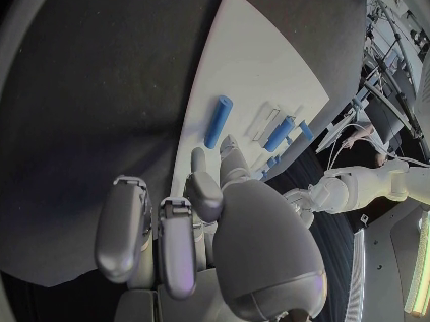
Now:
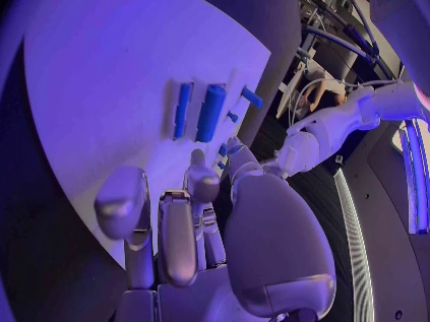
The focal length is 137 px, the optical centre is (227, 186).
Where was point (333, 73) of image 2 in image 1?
[379, 132]
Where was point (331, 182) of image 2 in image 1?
[350, 237]
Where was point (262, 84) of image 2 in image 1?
[315, 121]
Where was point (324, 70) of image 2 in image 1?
[372, 125]
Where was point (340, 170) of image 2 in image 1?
[362, 230]
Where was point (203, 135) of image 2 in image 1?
[270, 146]
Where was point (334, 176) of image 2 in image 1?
[355, 233]
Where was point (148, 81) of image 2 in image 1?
[256, 97]
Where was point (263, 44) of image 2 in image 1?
[325, 90]
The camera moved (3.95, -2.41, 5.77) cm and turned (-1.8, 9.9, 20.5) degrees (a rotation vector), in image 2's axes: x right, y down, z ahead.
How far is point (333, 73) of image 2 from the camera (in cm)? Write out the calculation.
Match in image 1: (379, 132)
Lens distortion: too large to triangulate
Depth by eye ~ 93.1 cm
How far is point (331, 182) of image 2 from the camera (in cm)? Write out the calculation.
Match in image 1: (350, 237)
Lens distortion: too large to triangulate
Depth by eye ~ 235.9 cm
